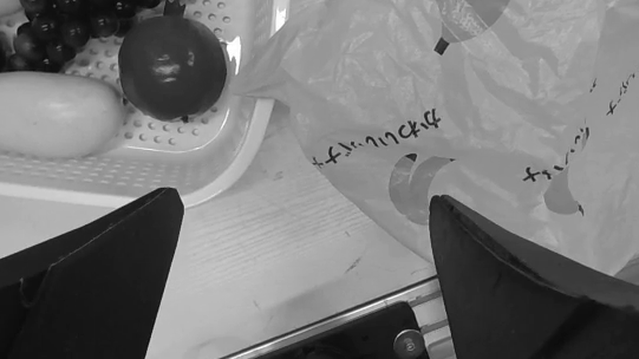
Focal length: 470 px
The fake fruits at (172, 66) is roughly 7.7 cm across.
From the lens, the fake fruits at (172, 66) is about 31.1 cm away.
